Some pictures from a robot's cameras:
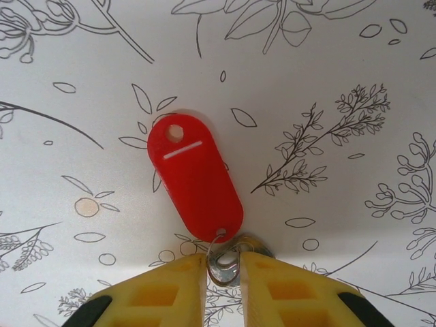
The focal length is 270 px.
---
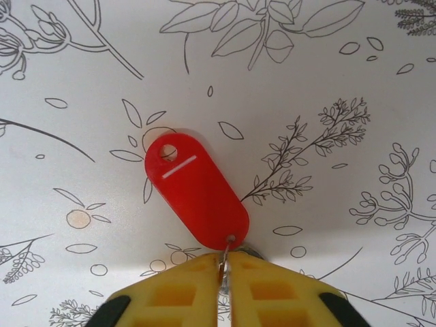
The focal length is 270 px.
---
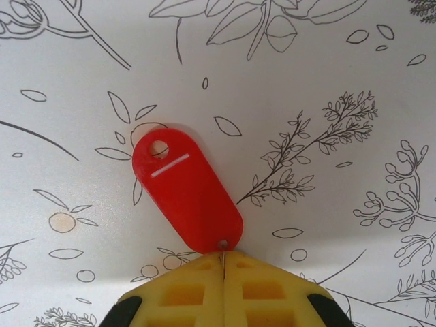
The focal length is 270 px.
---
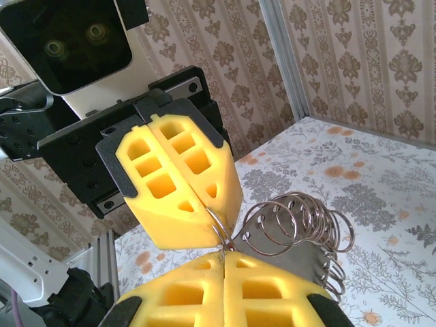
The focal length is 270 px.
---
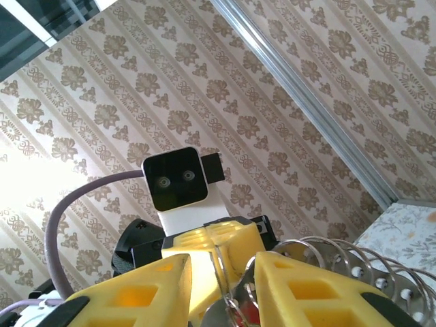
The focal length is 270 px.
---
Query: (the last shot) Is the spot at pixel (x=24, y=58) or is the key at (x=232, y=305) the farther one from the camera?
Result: spot at pixel (x=24, y=58)
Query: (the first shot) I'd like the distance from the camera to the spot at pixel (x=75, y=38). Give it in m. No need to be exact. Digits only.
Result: 0.08
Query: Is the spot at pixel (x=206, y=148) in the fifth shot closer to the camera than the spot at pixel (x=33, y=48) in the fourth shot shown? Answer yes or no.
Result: no
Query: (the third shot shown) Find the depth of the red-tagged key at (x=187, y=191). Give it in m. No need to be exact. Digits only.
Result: 0.09
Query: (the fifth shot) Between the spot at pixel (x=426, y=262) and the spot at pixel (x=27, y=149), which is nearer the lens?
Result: spot at pixel (x=426, y=262)
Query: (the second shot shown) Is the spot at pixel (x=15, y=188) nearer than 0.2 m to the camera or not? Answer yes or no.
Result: yes
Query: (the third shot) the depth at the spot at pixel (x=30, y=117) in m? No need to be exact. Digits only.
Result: 0.08
